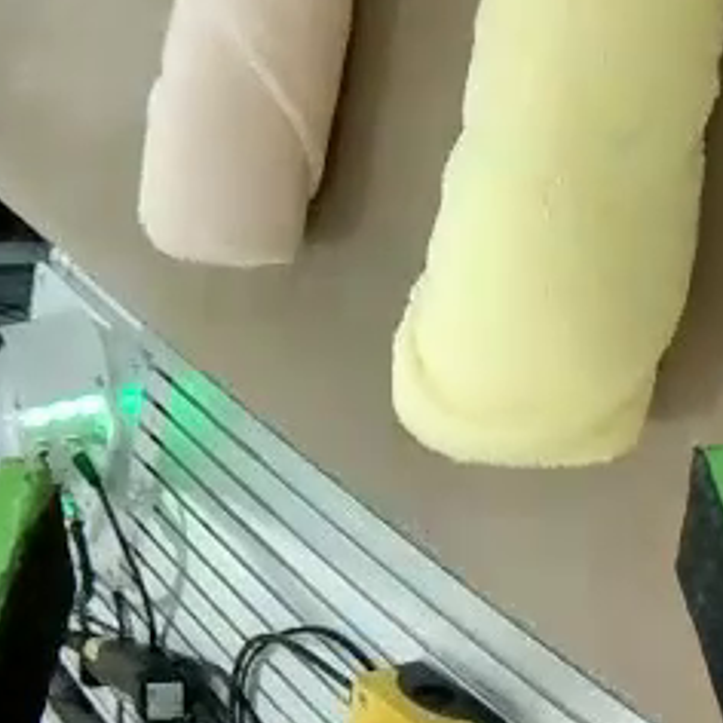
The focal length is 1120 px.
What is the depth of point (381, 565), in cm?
67.7
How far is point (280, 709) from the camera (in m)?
0.764
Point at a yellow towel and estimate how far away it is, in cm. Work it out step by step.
Pixel: (592, 145)
Edges: (467, 83), (709, 126)
Span in pixels = √((709 - 467)² + (126 - 83)²) = 246 px
Actual span ≈ 7.0 cm
Depth = focal length × actual span / span in pixels = 1120 × 7.0 / 246 = 31.9 cm
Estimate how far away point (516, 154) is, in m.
0.304
